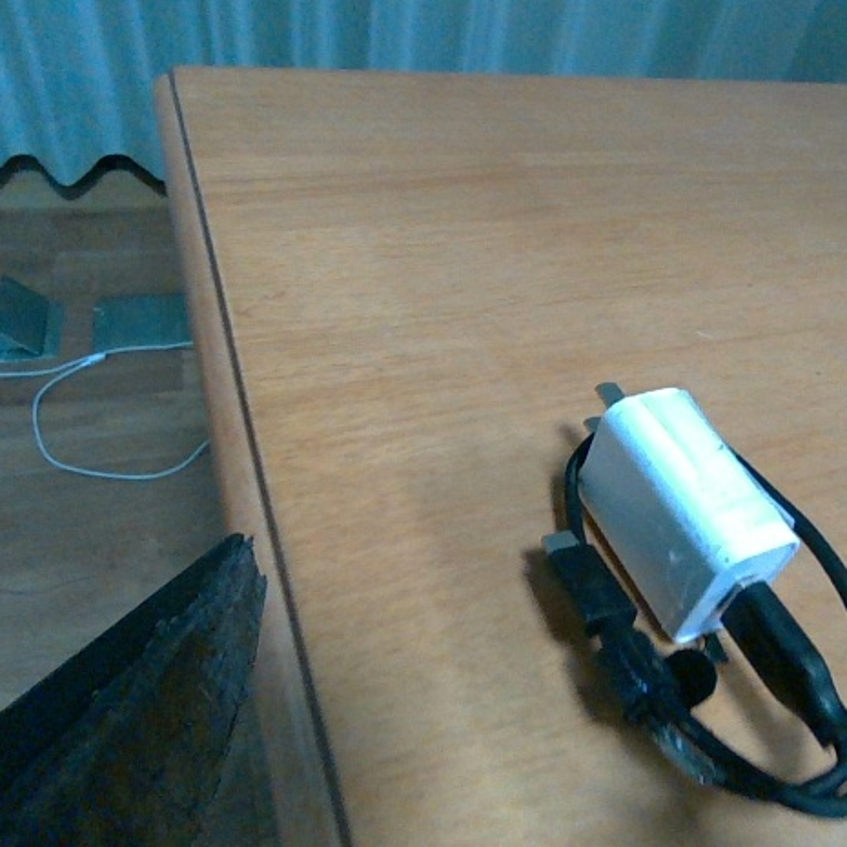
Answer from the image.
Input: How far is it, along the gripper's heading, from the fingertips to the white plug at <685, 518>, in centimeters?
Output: 4.8 centimeters
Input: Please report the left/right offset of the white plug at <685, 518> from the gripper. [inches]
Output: 1.4 inches right
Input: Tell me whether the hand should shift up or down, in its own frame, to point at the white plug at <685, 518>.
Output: down
